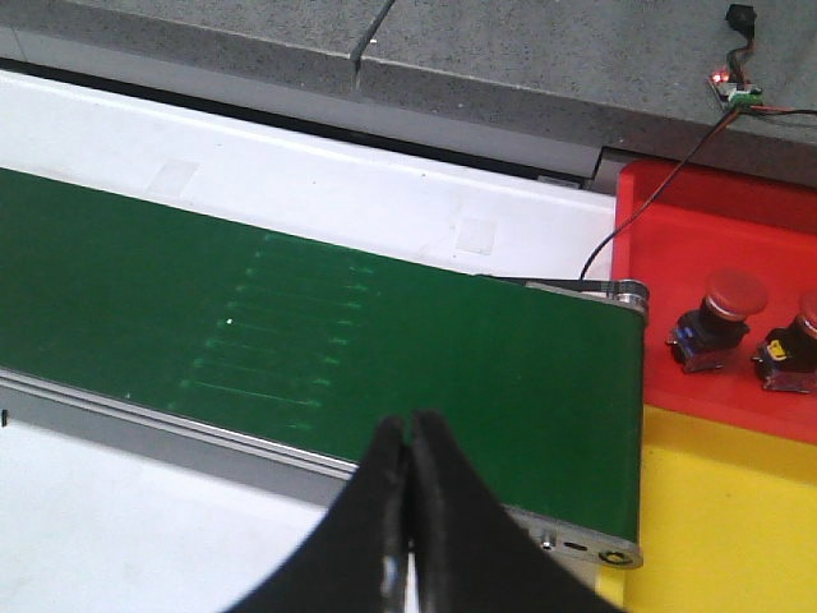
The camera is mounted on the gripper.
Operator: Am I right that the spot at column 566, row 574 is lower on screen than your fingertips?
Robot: Yes.
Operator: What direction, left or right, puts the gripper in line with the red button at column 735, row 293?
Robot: Right, I think.
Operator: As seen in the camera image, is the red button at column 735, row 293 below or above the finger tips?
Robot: The red button at column 735, row 293 appears above the finger tips in the camera image.
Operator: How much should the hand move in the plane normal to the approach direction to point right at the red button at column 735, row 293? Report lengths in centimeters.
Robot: Shift 21 cm to the right and 7 cm down.
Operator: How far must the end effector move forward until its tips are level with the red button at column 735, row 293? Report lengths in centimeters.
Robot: 27 cm ahead.
